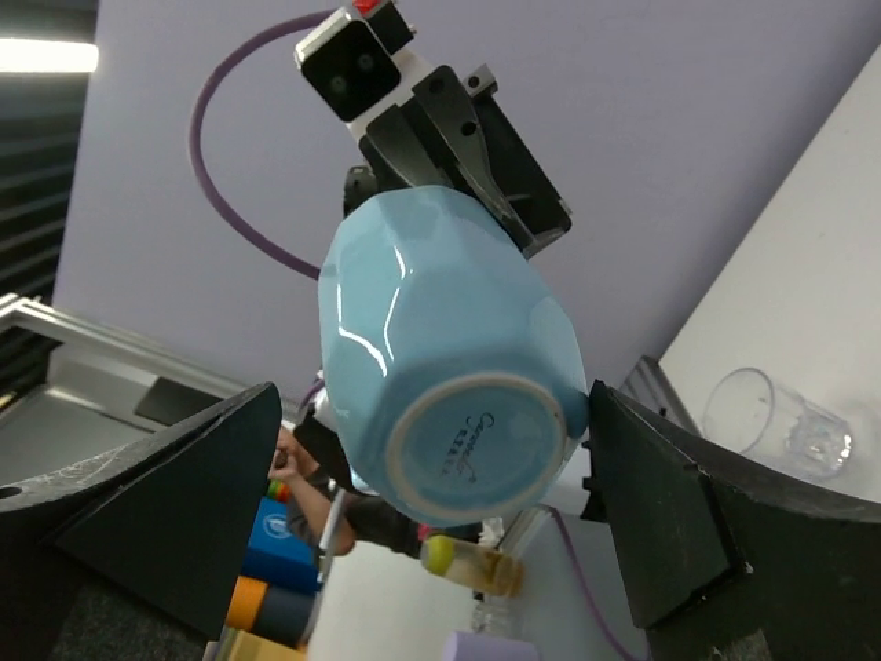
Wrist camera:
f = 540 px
- the light blue handled mug at (450,357)_width: 6.9 cm
